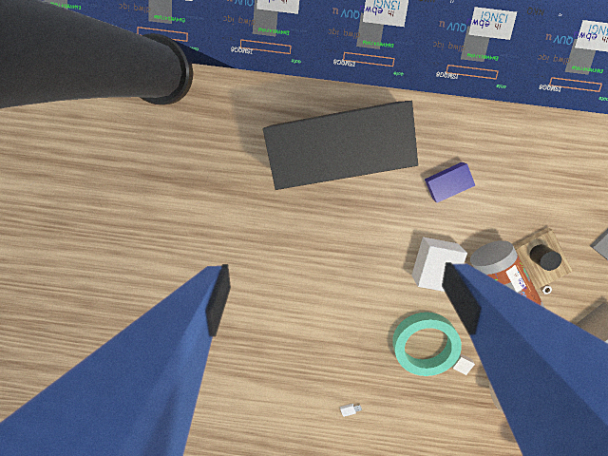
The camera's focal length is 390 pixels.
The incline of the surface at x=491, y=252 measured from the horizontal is 90 deg.
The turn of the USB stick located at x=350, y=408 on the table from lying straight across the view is 20 deg.
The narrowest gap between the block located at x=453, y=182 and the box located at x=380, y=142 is 0.048 m.
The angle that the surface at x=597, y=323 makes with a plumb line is 0 deg.
